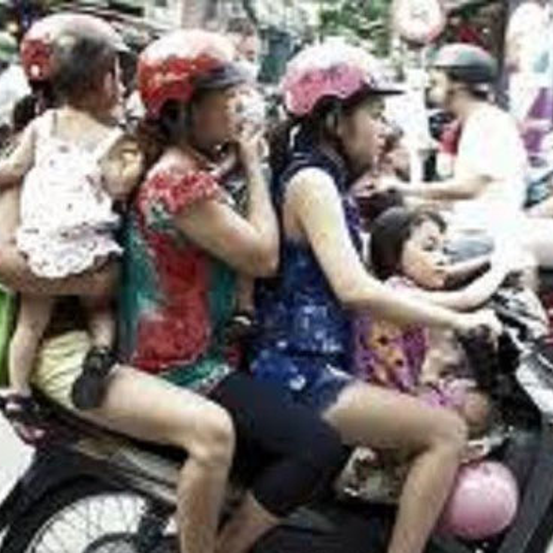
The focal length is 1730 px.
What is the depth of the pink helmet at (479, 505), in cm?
448.4
